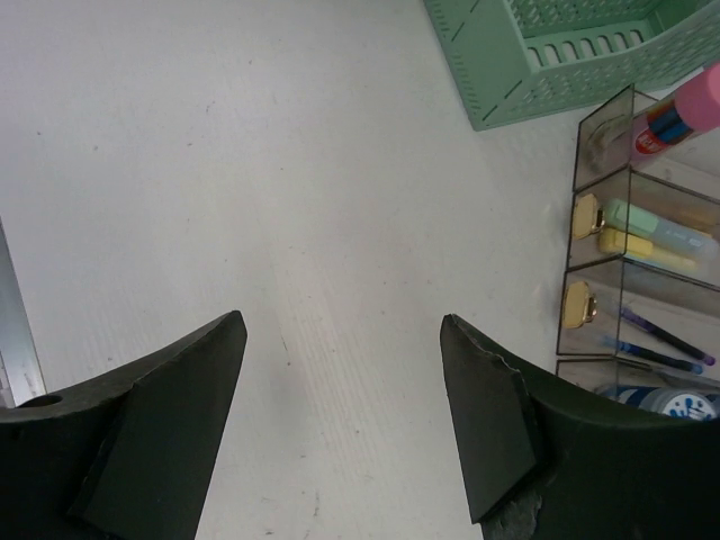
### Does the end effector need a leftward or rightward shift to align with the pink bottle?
Right.

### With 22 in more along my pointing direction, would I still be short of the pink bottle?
No.

